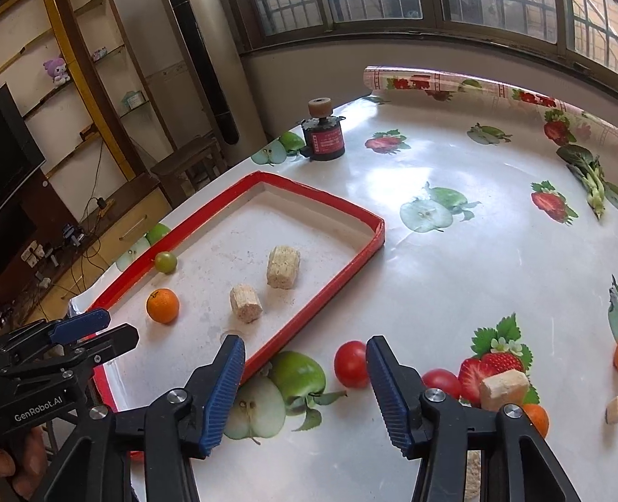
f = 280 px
Relative to the camera, pixel <99, 83> sits at a depth of 1203mm.
Relative to the camera, pixel <238, 352> sits at a depth of 107mm.
Relative to the camera, pixel <241, 54> sits at a depth of 1682mm.
Relative to the camera, pixel <261, 313> sits at a depth of 243mm.
